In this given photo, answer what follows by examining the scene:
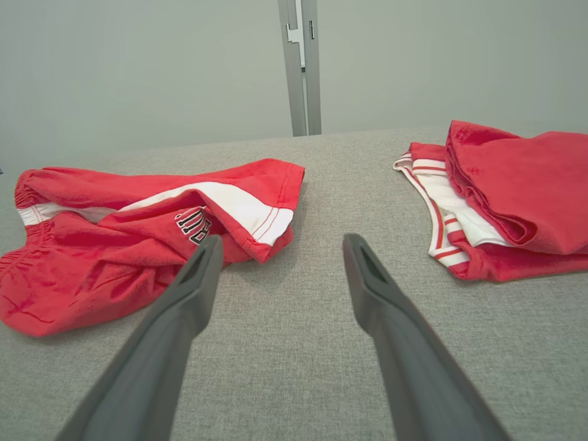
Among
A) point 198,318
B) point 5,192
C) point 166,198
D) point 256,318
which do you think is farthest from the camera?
point 5,192

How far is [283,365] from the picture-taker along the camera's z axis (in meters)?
0.187

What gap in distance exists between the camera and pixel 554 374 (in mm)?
173

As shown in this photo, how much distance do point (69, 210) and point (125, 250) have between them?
0.140 meters

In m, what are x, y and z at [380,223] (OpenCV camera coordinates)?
(0.076, 0.003, 0.273)

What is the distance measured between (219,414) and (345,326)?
9.3 cm

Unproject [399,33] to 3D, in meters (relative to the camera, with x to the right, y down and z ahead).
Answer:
(0.225, -0.400, 0.651)

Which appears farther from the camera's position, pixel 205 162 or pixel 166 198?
pixel 205 162

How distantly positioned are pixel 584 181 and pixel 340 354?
0.806 ft

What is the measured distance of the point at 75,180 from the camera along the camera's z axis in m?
0.285

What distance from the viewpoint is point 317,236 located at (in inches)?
10.45

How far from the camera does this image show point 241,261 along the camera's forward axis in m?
0.249

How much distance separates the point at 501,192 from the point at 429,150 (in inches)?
3.66

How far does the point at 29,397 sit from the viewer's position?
0.601ft

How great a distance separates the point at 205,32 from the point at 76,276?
0.633 m

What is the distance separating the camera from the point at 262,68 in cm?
70.3

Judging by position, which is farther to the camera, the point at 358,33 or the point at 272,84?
the point at 272,84

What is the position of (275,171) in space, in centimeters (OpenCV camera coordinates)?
(-1.9, -4.9, 30.6)

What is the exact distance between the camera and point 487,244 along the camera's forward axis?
22.3 centimetres

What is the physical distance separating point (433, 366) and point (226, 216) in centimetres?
17.2

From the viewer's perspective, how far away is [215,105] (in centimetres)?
75.5

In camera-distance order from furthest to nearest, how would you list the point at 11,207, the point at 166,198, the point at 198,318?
1. the point at 11,207
2. the point at 166,198
3. the point at 198,318

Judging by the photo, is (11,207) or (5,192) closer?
(11,207)
